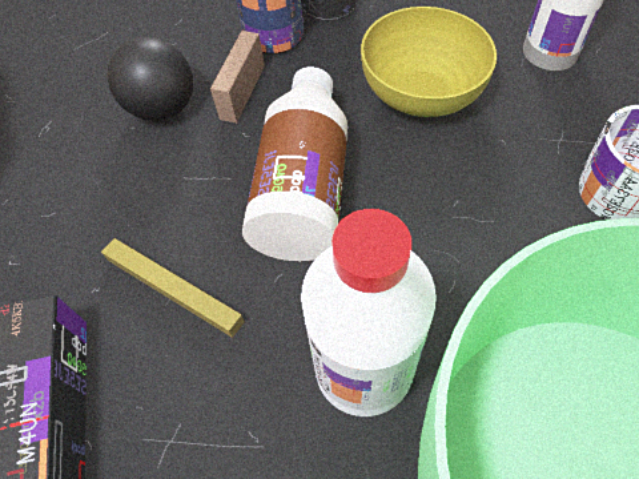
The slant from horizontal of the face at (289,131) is 10 deg.
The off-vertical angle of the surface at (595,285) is 3 deg.
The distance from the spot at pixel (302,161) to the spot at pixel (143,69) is 14.4 cm.
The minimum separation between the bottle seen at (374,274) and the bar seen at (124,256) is 5.1 cm.
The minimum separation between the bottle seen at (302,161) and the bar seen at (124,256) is 4.1 cm.
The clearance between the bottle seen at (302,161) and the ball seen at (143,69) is 6.9 cm.
